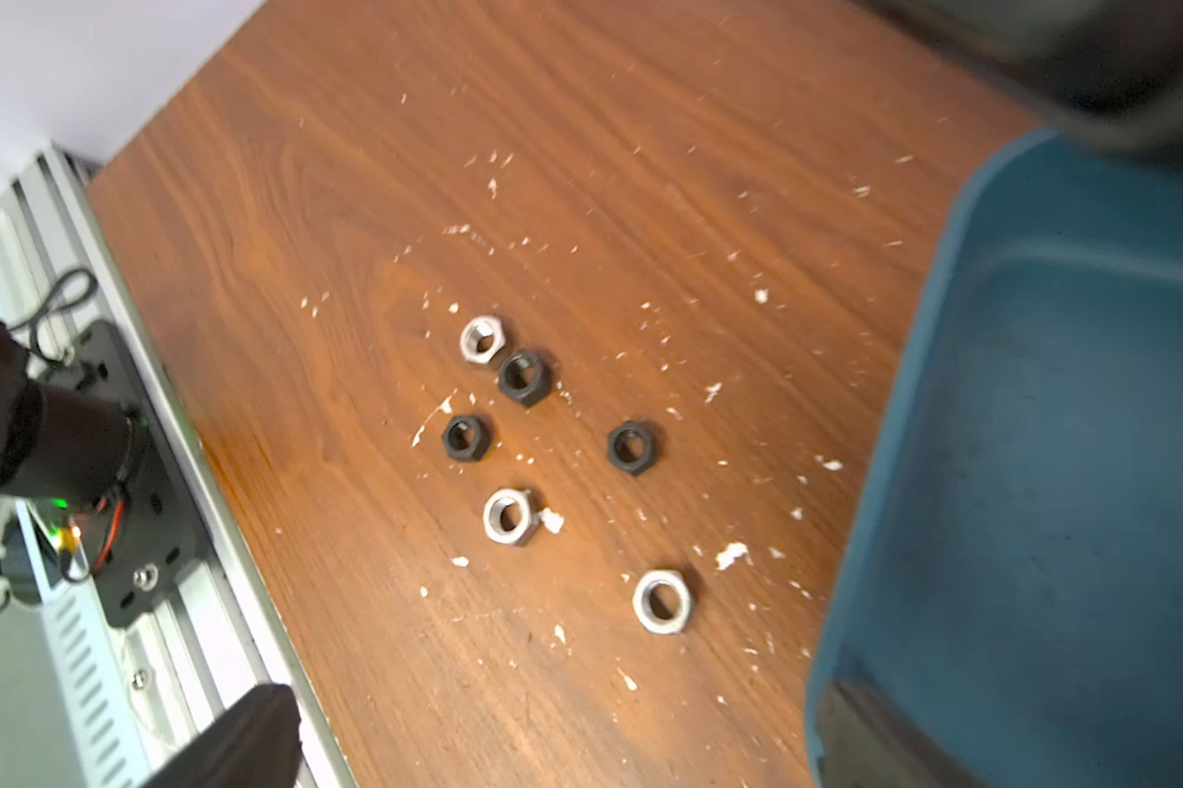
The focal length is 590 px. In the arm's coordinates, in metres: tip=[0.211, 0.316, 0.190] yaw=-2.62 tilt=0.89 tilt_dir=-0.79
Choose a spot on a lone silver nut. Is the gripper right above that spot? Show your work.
Lone silver nut: at (661, 600)
Spot straight below the gripper: (675, 676)
Offset right in the image ≈ -0.004 m
Offset up in the image ≈ 0.028 m
Image right, in the arm's axes = (cos(yaw), sin(yaw)) = (cos(-2.62), sin(-2.62)) = (-0.867, -0.498)
Image up, in the arm's axes = (-sin(yaw), cos(yaw)) = (0.498, -0.867)
Move = offset right * image right + offset up * image up = -0.004 * (-0.867, -0.498) + 0.028 * (0.498, -0.867) = (0.017, -0.022) m
Target = tip + move = (0.211, 0.316) + (0.017, -0.022) = (0.228, 0.294) m
Distance to move = sqrt(0.017^2 + (-0.022)^2) = 0.028 m
Lined up (within 0.02 m)? 0.028 >= 0.02, so no
